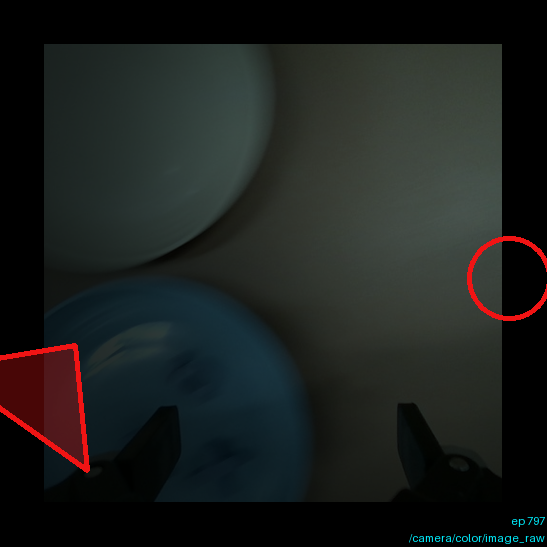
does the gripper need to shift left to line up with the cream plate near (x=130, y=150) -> yes
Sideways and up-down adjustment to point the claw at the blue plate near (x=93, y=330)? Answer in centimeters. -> left by 13.9 cm, up by 1.1 cm
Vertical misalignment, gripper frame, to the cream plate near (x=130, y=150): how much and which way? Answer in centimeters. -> up by 13.4 cm
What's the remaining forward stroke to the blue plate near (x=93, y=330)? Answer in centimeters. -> 8.8 cm
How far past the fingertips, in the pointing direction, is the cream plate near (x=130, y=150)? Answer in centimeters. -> 10.7 cm
